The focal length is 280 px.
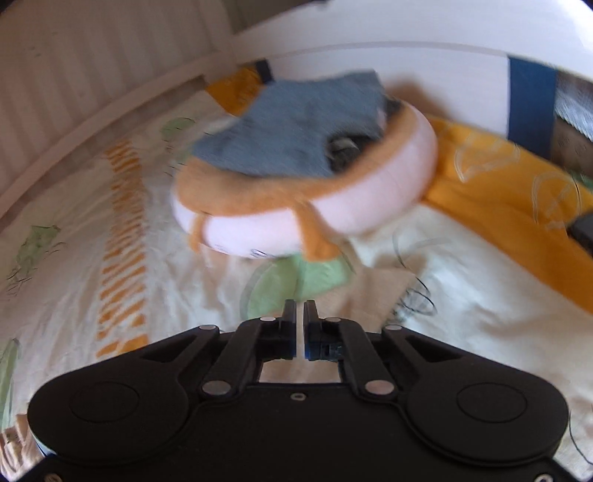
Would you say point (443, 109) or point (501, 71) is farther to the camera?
point (443, 109)

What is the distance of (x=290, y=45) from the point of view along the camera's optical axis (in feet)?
1.849

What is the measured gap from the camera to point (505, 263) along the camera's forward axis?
179 millimetres

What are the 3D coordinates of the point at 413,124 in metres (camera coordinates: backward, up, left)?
(-0.253, 0.124, -0.119)

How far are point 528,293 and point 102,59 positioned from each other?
1.260 meters

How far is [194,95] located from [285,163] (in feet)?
2.661

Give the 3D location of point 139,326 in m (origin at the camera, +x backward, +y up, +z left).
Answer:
(-0.264, -0.094, 0.180)

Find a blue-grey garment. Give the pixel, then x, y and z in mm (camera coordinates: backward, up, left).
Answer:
[308,129], at (-263, 114, -9)

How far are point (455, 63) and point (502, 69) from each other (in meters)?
0.078

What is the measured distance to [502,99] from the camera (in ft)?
0.883

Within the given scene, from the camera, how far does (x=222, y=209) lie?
0.268 m

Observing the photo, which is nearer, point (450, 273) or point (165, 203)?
point (450, 273)

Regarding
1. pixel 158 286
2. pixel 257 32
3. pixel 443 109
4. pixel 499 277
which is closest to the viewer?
pixel 499 277

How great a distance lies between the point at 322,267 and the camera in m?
0.253

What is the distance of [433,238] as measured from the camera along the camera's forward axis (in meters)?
0.231

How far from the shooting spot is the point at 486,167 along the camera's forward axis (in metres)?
0.248

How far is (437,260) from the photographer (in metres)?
0.215

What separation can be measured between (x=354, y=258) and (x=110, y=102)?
1.066 meters
